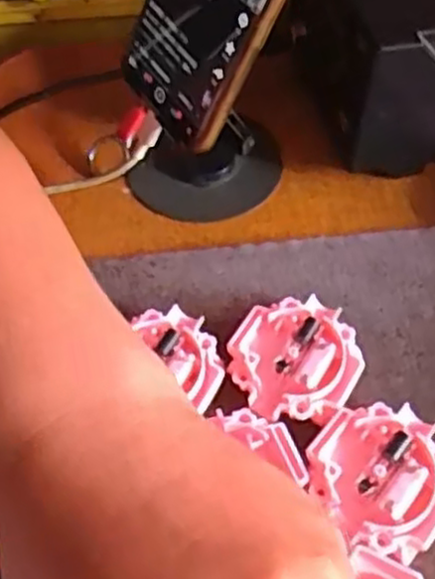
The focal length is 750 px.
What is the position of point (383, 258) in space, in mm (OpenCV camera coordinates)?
(79, -15, 357)

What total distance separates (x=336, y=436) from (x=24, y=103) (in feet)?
0.808

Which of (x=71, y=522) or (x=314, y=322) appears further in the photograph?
(x=314, y=322)

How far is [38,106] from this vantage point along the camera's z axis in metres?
0.411

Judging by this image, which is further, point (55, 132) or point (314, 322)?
point (55, 132)

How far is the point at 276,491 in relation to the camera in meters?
0.205

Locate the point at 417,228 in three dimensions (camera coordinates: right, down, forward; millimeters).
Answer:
(99, -30, 368)

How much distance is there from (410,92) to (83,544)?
9.77 inches

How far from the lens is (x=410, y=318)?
339 millimetres

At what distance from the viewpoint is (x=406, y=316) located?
1.116 feet

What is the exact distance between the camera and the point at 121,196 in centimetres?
39.7

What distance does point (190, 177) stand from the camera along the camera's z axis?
0.397 m

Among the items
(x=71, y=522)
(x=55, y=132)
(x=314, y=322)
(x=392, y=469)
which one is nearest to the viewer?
(x=71, y=522)

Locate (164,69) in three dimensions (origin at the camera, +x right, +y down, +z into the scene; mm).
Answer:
(-25, -102, 338)

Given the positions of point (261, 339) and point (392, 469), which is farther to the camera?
point (261, 339)

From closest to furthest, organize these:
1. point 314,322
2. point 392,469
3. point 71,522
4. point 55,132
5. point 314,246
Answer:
1. point 71,522
2. point 392,469
3. point 314,322
4. point 314,246
5. point 55,132

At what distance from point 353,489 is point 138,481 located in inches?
4.51

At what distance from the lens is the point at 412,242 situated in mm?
363

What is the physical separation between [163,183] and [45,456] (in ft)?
0.693

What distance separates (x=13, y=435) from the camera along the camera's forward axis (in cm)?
21.4

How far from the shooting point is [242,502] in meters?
0.197

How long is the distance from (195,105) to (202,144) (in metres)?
0.018

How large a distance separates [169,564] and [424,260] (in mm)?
221
